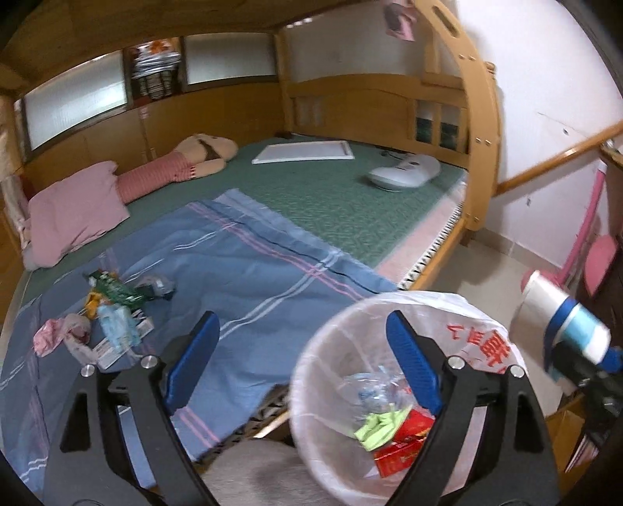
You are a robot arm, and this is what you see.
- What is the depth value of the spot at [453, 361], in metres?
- About 0.067 metres
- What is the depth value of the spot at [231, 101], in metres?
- About 1.373 metres
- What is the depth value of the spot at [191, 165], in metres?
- About 1.051 metres
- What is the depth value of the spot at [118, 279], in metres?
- About 0.466 metres
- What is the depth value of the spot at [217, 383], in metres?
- About 0.274 metres
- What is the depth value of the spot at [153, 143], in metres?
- About 1.156 metres
